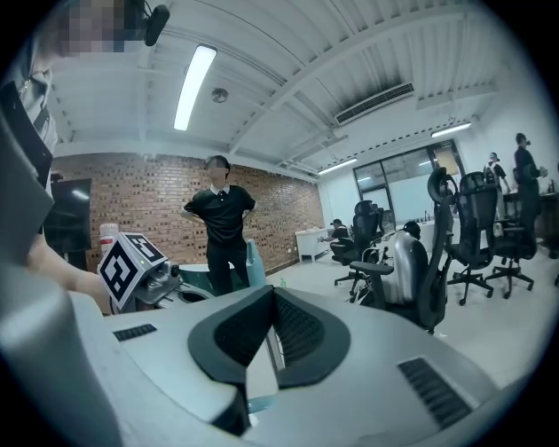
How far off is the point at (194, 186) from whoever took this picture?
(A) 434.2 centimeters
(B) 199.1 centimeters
(B)
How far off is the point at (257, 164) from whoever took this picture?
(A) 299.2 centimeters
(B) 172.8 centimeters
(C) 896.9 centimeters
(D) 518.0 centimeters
(A)
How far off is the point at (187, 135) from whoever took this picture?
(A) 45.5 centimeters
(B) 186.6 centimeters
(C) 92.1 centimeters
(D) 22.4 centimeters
(B)
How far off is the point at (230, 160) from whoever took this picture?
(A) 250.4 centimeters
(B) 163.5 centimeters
(A)
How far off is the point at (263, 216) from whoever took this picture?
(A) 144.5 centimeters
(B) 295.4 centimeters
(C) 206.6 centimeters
(B)
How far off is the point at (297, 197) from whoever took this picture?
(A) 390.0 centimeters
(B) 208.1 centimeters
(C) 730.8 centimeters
(A)
